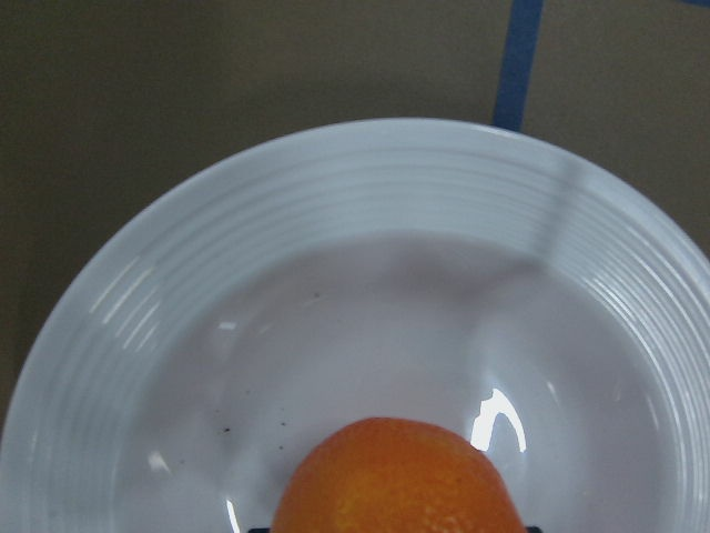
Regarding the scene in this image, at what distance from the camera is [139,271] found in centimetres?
13.0

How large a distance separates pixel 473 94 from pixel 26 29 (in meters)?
0.137

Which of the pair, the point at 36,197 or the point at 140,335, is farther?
the point at 36,197

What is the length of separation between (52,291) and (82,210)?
0.089 feet

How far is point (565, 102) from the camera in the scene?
0.166 meters

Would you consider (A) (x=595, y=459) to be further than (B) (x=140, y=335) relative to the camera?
Yes

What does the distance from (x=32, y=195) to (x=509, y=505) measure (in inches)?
6.68

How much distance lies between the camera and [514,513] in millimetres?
147

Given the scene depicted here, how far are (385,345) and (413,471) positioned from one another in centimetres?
3.9

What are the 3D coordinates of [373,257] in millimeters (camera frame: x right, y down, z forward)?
(5, -4, 145)

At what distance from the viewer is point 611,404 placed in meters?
0.154

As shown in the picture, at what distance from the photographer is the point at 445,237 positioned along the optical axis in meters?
0.142

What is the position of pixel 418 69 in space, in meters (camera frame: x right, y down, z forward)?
(0.020, -0.063, 0.161)

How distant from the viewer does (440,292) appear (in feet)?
0.502

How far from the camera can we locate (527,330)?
15.5 centimetres

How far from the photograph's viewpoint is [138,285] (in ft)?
0.429

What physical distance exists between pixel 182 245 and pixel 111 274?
1.9cm

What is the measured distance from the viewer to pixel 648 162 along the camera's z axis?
0.557 ft

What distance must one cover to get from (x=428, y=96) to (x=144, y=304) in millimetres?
104

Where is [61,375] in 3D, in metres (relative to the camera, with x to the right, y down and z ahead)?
(-0.075, 0.027, 0.131)

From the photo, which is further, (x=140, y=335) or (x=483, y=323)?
(x=483, y=323)
